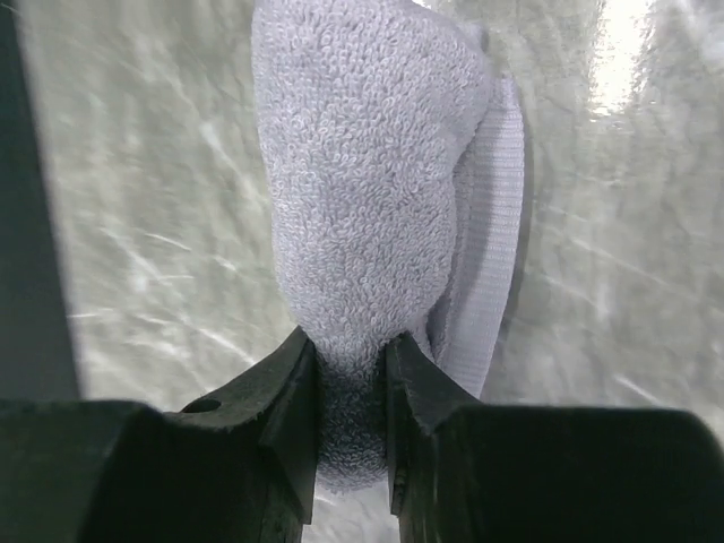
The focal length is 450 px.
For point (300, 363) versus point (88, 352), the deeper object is point (88, 352).
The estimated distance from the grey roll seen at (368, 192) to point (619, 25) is 8.5 cm.
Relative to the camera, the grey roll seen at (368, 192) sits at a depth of 10.5 cm.
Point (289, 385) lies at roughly 8.8 cm from the camera.
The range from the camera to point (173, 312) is 20.4 cm.
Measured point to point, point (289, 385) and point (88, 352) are 19.5 cm apart.
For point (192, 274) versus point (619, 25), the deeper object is point (192, 274).
